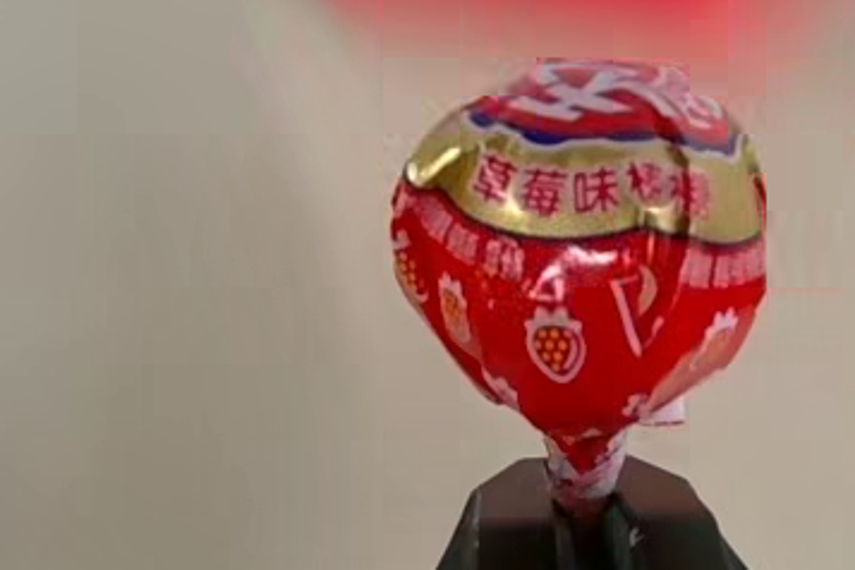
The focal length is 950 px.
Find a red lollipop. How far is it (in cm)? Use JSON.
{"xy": [580, 250], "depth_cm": 7.0}
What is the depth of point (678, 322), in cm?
7.2
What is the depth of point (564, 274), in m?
0.07
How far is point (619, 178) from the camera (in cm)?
7.1
